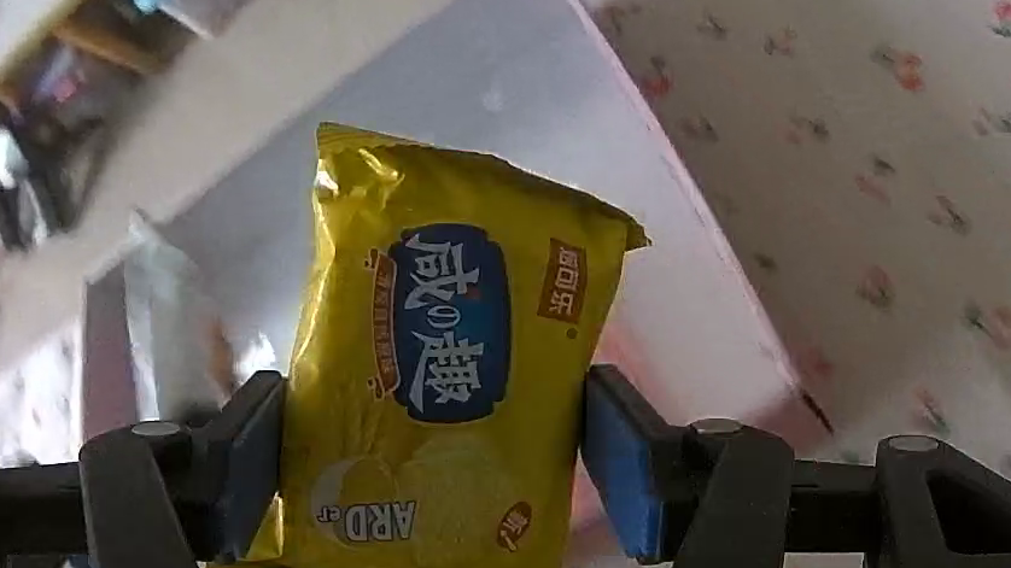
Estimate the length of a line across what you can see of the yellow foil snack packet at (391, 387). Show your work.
Actual size ≈ 4.0 cm
Edges: (291, 363), (578, 432)
Size in the image = √((578 - 291)² + (432 - 363)²) = 295 px
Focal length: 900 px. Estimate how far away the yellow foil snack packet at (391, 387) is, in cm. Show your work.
Distance from the camera = focal length × actual size / size in the image = 900 × 4.0 / 295 = 12.2 cm
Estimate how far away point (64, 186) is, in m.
1.290
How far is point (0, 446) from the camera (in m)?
0.462
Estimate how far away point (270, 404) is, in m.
0.114
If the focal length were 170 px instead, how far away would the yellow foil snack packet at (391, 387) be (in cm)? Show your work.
Distance from the camera = focal length × actual size / size in the image = 170 × 4.0 / 295 = 2.3 cm
